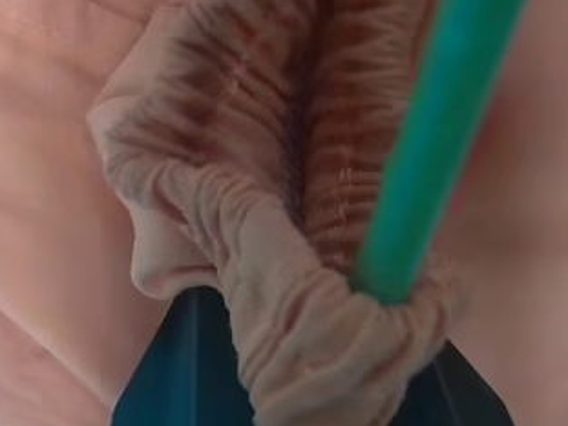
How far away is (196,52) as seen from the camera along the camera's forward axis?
0.070 m

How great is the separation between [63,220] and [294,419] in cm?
5.5

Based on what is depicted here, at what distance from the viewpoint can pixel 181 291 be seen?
7.0 cm

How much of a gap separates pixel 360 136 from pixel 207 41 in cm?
1.8

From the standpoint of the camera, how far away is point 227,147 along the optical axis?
72mm

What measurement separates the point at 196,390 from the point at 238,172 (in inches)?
0.76

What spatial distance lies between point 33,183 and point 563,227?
79mm

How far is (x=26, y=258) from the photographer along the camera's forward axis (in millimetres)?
102

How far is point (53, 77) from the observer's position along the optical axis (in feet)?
0.325

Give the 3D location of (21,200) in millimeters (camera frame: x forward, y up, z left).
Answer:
(102, 2, 38)

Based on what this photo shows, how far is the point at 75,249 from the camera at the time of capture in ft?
0.333

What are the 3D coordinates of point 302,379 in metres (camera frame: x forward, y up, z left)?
(0.060, -0.014, -0.001)

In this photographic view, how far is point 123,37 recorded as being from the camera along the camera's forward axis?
97mm

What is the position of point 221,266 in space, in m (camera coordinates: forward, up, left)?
(0.066, -0.005, 0.006)

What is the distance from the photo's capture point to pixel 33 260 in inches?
4.01

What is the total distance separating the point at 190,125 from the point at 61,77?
3.6 cm

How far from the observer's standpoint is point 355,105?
7.2cm
